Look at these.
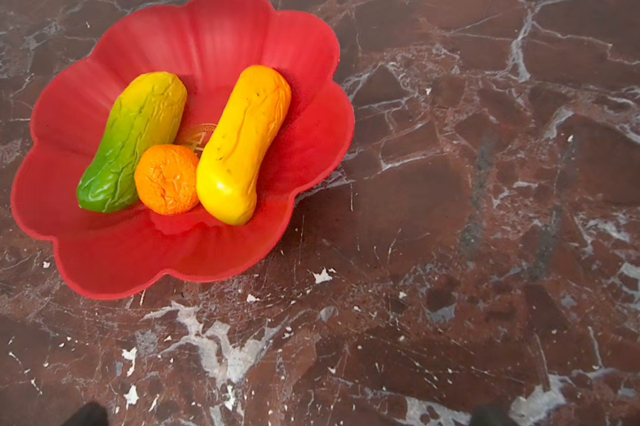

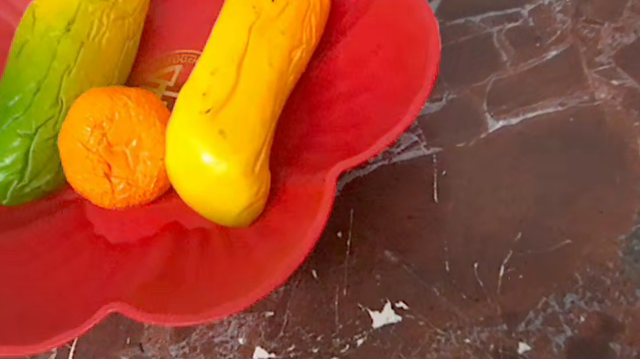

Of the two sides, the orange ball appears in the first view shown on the left.
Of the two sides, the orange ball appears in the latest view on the left.
